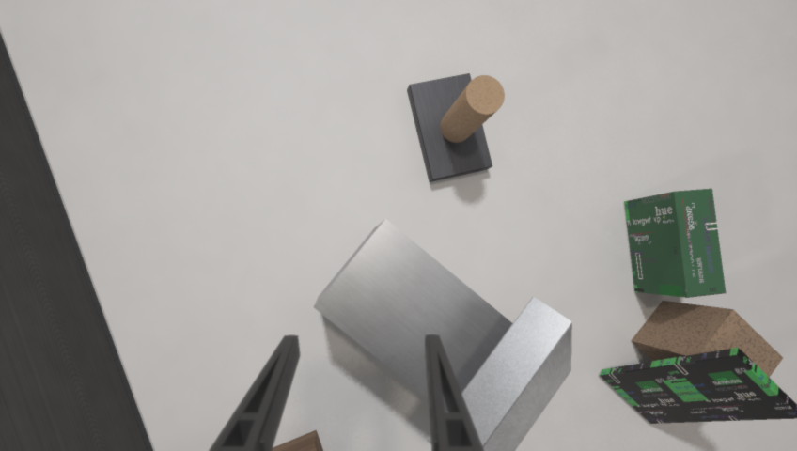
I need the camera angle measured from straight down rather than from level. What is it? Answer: ~9°
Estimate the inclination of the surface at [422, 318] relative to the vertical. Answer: ~90°
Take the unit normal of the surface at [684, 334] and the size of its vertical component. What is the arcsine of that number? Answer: ~0°
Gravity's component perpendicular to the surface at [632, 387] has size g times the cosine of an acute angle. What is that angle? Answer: ~64°
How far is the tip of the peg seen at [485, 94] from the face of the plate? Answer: ~6.6 cm
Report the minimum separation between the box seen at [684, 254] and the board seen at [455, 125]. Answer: ~11.0 cm
